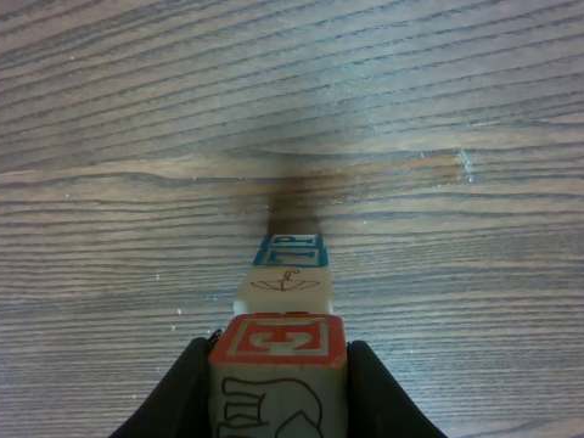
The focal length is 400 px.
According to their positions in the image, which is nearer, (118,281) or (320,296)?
(320,296)

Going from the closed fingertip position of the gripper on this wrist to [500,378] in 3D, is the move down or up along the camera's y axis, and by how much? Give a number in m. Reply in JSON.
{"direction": "down", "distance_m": 0.053}

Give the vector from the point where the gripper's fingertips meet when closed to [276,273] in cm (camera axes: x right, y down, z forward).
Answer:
(-0.5, -1.5, 4.5)

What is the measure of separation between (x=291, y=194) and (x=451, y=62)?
0.328 ft

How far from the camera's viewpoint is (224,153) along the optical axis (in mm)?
202

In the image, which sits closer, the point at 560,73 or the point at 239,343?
the point at 239,343

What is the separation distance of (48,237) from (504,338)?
0.831ft

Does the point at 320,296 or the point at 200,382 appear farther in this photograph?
the point at 320,296

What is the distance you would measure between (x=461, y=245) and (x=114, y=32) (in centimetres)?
20.5

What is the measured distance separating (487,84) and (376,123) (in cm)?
5.5

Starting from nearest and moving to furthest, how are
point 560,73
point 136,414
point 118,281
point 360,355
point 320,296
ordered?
point 136,414 → point 360,355 → point 320,296 → point 560,73 → point 118,281

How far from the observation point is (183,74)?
0.196 m

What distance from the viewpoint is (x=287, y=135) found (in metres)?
0.198

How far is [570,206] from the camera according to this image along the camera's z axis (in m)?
0.196

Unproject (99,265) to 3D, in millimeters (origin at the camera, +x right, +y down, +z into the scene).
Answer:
(-106, 26, 216)

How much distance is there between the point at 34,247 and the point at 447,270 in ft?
0.733

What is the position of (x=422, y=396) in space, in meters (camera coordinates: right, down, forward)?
(0.073, 0.098, 0.219)

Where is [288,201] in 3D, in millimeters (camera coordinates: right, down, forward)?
(-1, -9, 204)

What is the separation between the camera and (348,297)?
0.211 m

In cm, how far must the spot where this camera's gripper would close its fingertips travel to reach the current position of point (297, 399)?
1.8

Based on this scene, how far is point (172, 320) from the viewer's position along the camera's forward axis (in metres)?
0.220

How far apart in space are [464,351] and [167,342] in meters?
0.164

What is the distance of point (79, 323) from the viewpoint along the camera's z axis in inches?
8.78

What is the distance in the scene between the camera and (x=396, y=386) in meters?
0.070

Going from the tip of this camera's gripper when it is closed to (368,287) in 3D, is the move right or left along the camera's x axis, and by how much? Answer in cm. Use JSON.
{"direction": "right", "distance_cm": 4.1}

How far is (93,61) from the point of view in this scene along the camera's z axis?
19.7 centimetres

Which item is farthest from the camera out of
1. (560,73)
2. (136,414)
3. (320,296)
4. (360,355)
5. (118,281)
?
(118,281)
